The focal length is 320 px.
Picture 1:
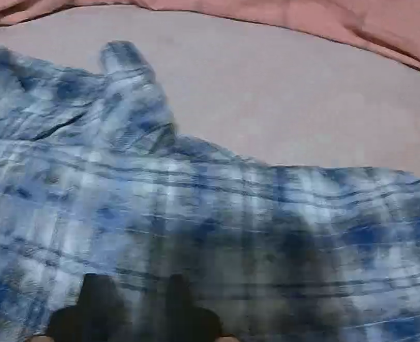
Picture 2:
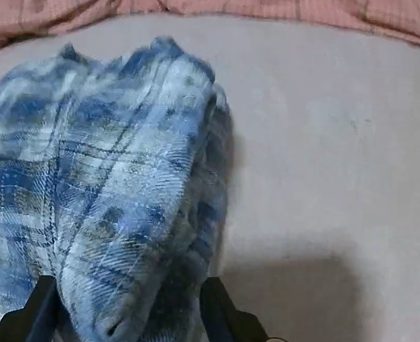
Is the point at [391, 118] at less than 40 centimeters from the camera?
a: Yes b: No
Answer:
a
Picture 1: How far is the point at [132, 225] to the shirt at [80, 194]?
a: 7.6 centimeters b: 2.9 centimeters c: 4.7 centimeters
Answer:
b
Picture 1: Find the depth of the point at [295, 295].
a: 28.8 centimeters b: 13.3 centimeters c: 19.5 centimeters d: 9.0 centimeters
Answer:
b
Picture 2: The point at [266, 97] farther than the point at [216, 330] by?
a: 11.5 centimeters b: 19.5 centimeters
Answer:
b
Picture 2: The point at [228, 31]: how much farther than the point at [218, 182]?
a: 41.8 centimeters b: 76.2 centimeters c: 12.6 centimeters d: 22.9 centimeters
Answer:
d
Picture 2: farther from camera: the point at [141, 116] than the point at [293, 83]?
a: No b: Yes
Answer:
a
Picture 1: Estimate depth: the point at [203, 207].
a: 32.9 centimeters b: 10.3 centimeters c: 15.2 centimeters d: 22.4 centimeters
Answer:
c
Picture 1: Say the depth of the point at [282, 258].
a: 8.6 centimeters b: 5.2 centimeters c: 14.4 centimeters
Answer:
c
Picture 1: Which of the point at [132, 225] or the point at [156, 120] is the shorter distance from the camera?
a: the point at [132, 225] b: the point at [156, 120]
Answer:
a
